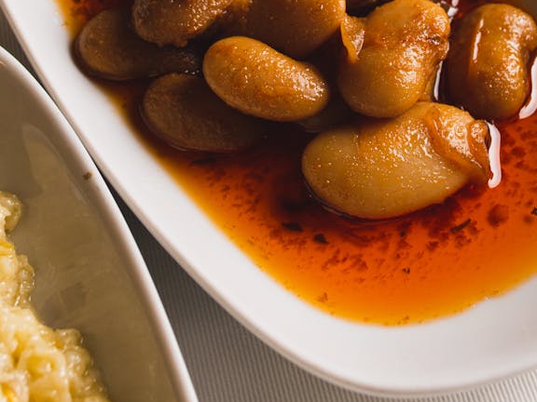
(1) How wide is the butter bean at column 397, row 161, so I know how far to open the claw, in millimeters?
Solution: 17
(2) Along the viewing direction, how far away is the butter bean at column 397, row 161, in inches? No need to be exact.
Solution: 11
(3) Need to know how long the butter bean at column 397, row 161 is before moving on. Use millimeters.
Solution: 34
